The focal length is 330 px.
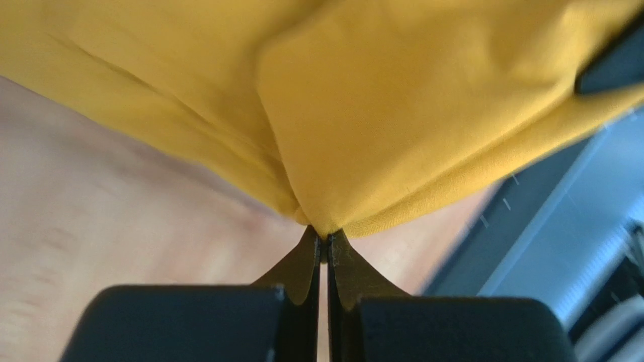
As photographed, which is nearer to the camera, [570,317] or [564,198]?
[564,198]

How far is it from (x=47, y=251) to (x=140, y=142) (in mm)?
95

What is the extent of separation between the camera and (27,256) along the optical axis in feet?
0.688

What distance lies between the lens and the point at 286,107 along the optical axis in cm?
19.5

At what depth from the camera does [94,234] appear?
8.79 inches

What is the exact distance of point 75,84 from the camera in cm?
18.5

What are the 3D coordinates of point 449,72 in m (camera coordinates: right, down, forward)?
(0.063, -0.058, 0.167)

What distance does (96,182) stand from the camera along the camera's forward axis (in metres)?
0.212

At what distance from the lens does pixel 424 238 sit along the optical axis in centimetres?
39.9

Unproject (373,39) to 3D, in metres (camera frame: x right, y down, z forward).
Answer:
(0.028, -0.088, 0.197)

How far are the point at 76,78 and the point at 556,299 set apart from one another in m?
0.866

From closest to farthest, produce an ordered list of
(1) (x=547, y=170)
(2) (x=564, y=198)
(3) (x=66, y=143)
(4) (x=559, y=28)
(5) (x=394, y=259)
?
(4) (x=559, y=28) → (3) (x=66, y=143) → (5) (x=394, y=259) → (1) (x=547, y=170) → (2) (x=564, y=198)

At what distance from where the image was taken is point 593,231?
640 millimetres

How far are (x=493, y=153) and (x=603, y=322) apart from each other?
110.1 cm

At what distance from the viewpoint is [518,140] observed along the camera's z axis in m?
0.166

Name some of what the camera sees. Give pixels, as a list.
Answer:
- cloth [393,98]

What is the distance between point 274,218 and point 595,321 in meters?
1.085

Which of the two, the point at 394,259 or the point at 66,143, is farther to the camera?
the point at 394,259
